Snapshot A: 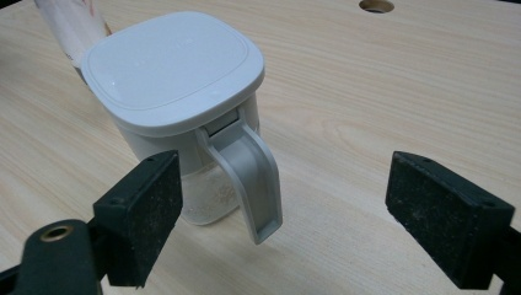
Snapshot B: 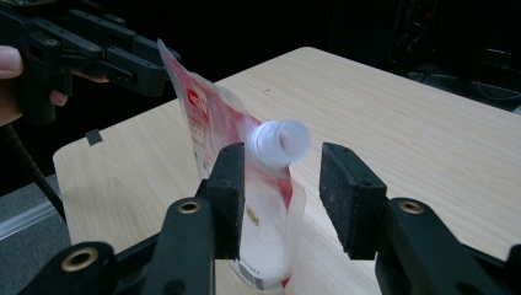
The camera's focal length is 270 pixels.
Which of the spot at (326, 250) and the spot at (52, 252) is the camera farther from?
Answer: I think the spot at (52, 252).
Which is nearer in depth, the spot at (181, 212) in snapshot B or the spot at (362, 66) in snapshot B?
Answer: The spot at (181, 212) in snapshot B is the nearer one.
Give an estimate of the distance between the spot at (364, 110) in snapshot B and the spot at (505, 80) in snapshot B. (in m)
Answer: Just about 1.718 m.
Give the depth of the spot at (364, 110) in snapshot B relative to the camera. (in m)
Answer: Depth: 0.451 m.
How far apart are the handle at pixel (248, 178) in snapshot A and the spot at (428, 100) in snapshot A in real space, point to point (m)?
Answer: About 0.231 m, straight-line.
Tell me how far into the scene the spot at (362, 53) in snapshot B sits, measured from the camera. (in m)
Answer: Somewhere near 1.522 m.
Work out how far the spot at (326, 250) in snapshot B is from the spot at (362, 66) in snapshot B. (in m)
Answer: I'd say 0.436 m.
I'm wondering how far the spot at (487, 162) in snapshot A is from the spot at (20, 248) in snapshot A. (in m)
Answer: They're about 0.363 m apart.
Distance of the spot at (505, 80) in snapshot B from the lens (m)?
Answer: The camera is 1.562 m from the spot at (505, 80) in snapshot B.
